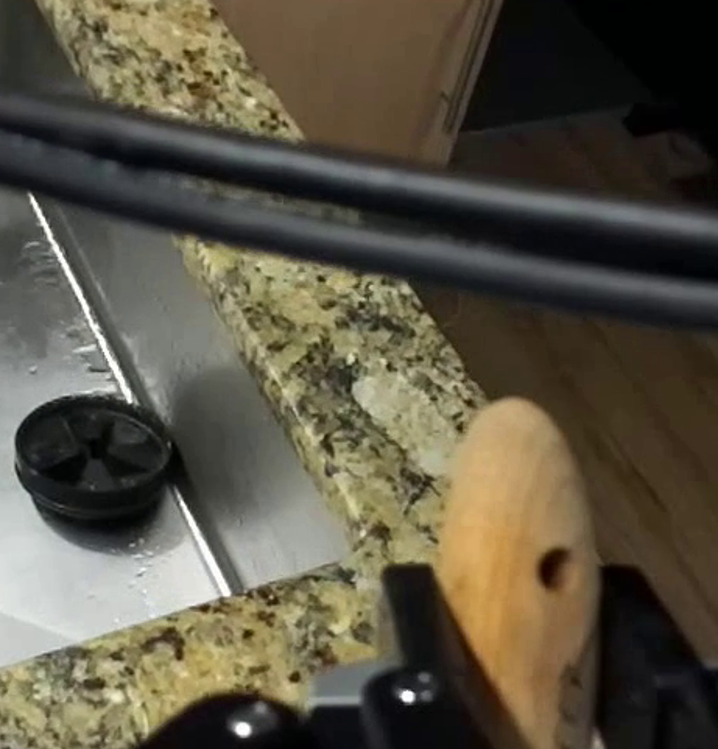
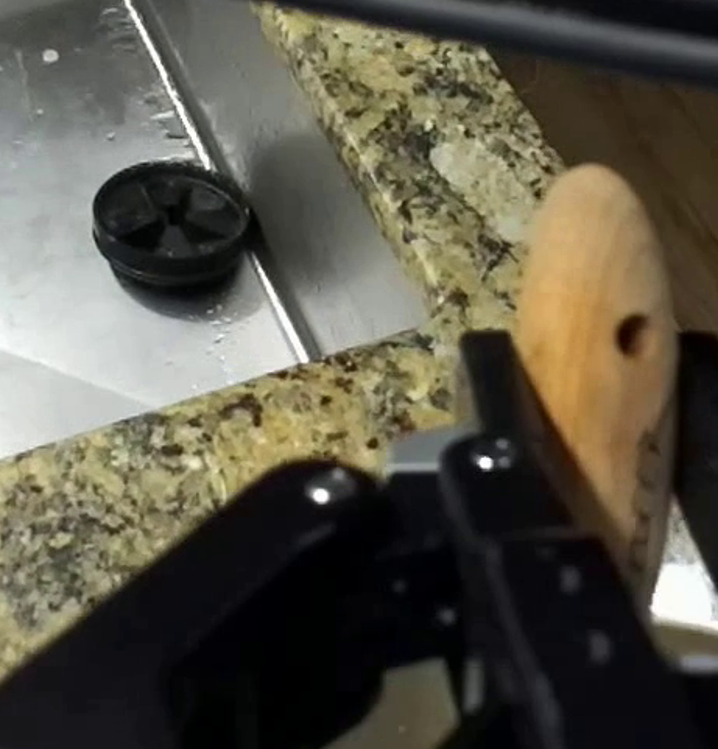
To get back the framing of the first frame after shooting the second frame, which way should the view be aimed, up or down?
Up

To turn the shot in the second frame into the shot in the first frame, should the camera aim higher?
Yes

